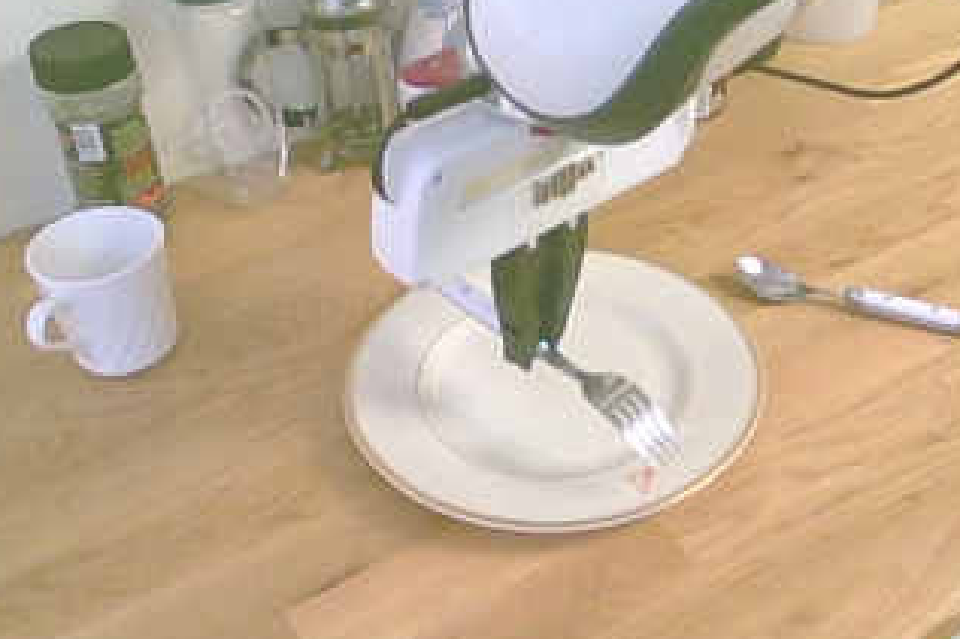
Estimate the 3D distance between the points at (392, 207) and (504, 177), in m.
0.059
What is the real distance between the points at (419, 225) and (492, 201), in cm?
4.4
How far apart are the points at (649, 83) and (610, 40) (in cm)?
2.0
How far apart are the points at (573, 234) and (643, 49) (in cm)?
26.1
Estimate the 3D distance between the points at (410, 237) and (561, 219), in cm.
10.1
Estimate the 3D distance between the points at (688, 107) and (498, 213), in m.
0.134
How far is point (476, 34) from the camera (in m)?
0.426
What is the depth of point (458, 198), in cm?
56.3
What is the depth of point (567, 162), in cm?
60.4
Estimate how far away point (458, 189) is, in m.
0.560
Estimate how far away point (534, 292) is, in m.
0.647
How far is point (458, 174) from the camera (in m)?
0.551
